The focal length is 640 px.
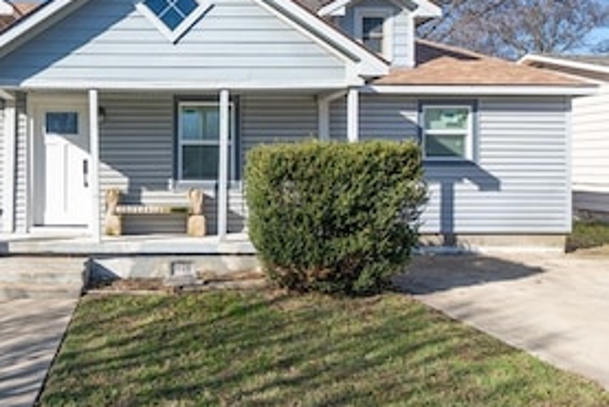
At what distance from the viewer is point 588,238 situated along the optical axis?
1427 cm

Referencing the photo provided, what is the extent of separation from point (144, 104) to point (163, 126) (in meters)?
0.51

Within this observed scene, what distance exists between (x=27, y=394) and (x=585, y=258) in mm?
9993

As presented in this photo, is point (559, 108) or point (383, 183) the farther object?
point (559, 108)

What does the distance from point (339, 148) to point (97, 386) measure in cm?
418

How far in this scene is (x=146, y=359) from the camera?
5.44 m

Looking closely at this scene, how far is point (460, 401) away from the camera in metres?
5.01

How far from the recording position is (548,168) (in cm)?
1235

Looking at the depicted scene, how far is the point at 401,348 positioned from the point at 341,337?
0.54 m

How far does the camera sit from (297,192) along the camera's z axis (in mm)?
7822

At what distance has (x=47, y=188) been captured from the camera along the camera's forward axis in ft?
33.9

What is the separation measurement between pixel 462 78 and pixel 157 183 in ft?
18.6

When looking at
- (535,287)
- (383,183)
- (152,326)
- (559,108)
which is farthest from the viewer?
(559,108)

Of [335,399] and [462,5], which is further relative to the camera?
[462,5]

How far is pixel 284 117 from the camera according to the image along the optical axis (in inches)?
444

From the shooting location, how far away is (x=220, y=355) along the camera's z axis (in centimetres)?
568

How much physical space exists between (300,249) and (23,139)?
211 inches

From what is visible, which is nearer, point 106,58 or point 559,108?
point 106,58

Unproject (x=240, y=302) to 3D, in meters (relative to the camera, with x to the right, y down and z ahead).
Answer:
(-0.79, 1.13, 7.65)

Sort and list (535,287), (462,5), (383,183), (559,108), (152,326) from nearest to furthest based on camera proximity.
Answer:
(152,326) → (383,183) → (535,287) → (559,108) → (462,5)

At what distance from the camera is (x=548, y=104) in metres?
12.2

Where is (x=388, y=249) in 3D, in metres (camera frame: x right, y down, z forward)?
(0.92, 0.51, 8.08)

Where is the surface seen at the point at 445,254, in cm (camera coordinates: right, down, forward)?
(227, 79, 1176)
